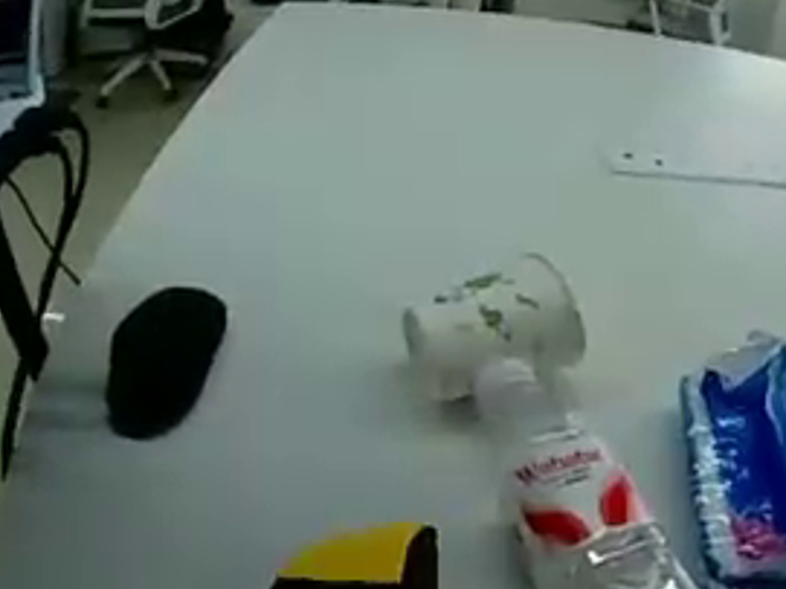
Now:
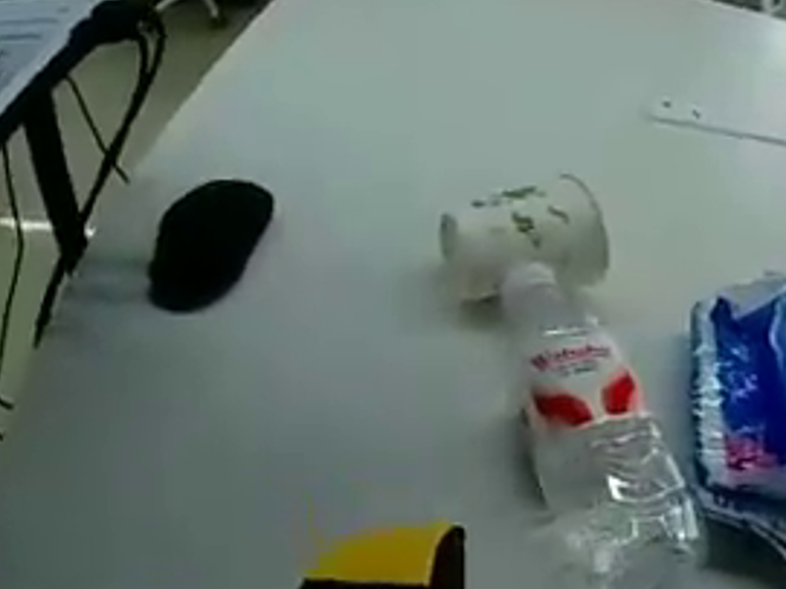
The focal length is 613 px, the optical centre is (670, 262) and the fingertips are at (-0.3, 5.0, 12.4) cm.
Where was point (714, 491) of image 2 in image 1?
[728, 584]
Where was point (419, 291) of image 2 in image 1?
[386, 390]
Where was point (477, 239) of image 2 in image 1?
[443, 337]
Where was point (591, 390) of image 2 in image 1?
[586, 502]
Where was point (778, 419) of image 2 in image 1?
[784, 495]
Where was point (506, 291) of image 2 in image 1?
[480, 390]
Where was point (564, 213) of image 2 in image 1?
[533, 300]
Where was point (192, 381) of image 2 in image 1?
[162, 511]
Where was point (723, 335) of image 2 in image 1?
[716, 409]
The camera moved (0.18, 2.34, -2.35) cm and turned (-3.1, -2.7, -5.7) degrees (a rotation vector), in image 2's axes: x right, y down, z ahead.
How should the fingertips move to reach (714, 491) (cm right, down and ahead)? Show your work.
Same point in image 1: (728, 584)
Lens distortion: too large to triangulate
Estimated depth ≈ 27.5 cm
Right of the camera ≈ 2.1 cm
Down from the camera ≈ 10.8 cm
From the fingertips = (right, down, depth) − fingertips = (2.1, 10.8, 27.5) − (-0.3, 5.0, 12.4) = (2.4, 5.8, 15.1) cm
Between the fingers? no
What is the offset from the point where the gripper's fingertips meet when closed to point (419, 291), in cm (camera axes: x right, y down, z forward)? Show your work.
Same point in image 1: (386, 390)
Lens distortion: too large to triangulate
Estimated depth ≈ 33.5 cm
Right of the camera ≈ -14.6 cm
Down from the camera ≈ 1.7 cm
From the fingertips = (right, down, depth) − fingertips = (-14.6, 1.7, 33.5) − (-0.3, 5.0, 12.4) = (-14.3, -3.3, 21.1) cm
Between the fingers? no
